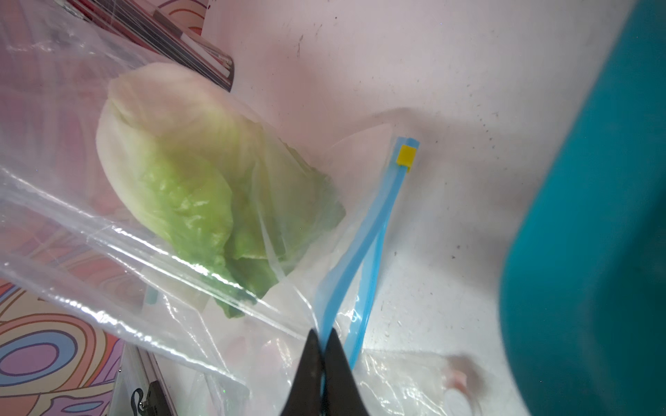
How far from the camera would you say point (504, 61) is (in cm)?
13.4

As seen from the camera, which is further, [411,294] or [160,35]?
[160,35]

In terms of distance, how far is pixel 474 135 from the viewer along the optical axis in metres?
0.14

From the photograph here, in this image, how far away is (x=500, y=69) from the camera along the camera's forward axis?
0.443 feet

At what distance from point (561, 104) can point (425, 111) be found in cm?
6.6

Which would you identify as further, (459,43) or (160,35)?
(160,35)

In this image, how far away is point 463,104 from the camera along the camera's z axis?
0.14 meters

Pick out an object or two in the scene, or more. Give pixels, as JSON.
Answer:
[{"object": "clear crinkled zip-top bag", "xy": [108, 237]}, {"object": "teal perforated plastic basket", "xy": [594, 251]}]

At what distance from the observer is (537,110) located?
12.3 cm

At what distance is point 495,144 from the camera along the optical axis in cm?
13.2

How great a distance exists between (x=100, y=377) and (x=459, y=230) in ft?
2.52

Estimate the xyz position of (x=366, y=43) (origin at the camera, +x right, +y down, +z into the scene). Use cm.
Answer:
(3.8, -12.8, 19.6)

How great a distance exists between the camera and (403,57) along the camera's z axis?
173 millimetres

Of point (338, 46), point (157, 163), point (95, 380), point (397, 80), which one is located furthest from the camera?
point (95, 380)

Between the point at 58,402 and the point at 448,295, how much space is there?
2.539 ft

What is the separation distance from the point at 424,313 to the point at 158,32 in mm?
387

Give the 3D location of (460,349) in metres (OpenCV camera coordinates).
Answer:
(0.079, 0.076, 0.133)

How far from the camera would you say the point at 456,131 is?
146 millimetres
